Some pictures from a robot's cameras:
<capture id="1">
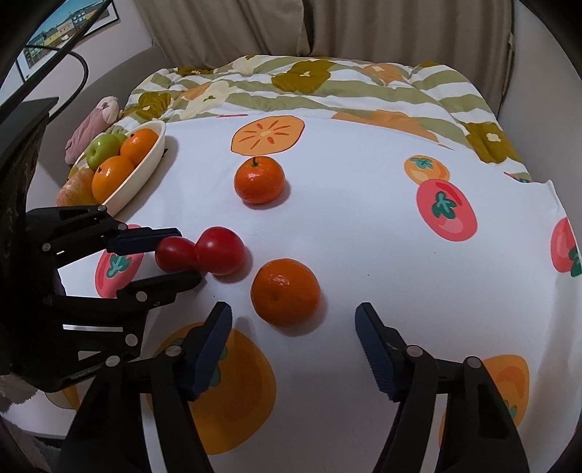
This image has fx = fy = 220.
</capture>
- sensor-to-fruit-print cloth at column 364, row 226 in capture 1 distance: 0.150 meters
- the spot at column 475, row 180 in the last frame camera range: 0.154 meters
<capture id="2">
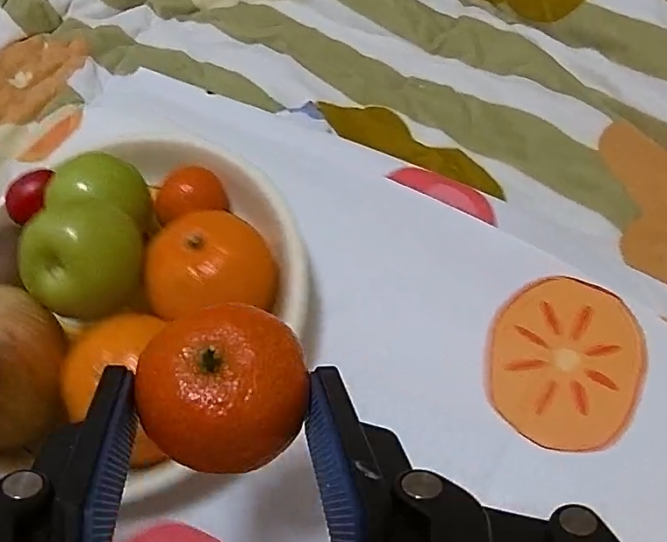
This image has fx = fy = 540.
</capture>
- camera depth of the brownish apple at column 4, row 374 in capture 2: 0.174 meters
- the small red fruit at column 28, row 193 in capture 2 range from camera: 0.248 meters
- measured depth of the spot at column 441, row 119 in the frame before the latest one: 0.425 meters
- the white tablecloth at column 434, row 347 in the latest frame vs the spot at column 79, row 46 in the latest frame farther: the spot at column 79, row 46 in the latest frame
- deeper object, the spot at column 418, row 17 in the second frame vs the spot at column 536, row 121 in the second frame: the spot at column 418, row 17 in the second frame
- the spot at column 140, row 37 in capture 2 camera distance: 0.720 meters
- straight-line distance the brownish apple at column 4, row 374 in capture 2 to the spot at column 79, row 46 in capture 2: 0.709 meters
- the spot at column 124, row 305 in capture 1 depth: 0.093 meters
